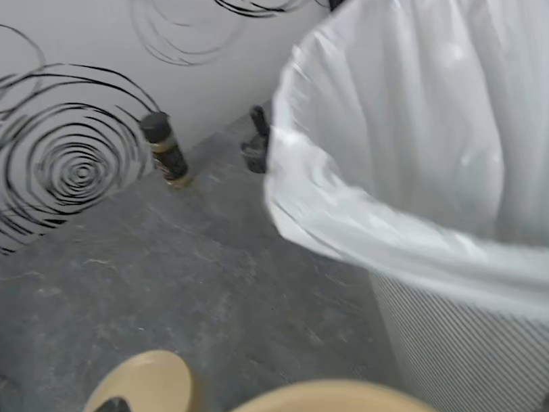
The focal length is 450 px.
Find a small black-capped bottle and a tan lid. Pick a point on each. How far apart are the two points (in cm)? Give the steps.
Small black-capped bottle: pixel (154, 125), depth ≈ 62.5 cm
Tan lid: pixel (154, 381), depth ≈ 32.3 cm
Gap across the image ≈ 22.7 cm
Depth gap = 62.5 − 32.3 = 30.2 cm
Distance = √(gap across the image² + depth gap²) = √(22.7² + 30.2²) = 37.8 cm
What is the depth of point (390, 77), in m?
0.316
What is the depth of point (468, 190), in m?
0.352
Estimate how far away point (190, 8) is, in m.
0.746
